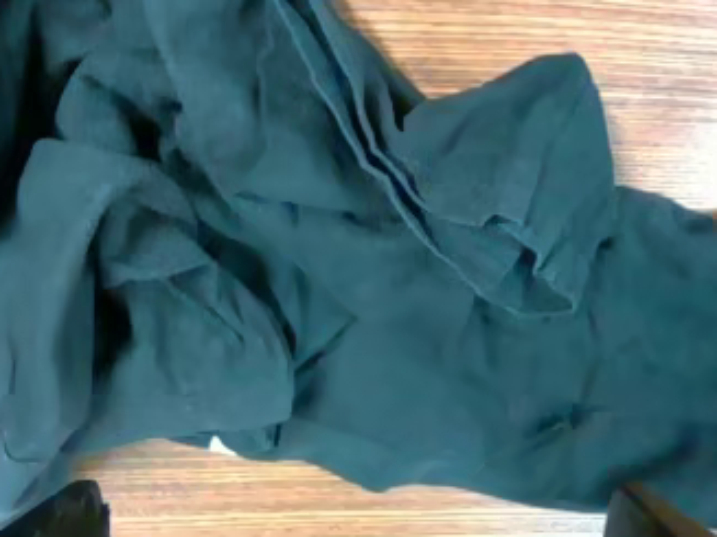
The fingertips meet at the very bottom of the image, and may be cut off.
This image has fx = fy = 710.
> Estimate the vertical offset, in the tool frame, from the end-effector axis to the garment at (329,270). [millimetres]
56 millimetres down
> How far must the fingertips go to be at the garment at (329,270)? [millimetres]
194 millimetres
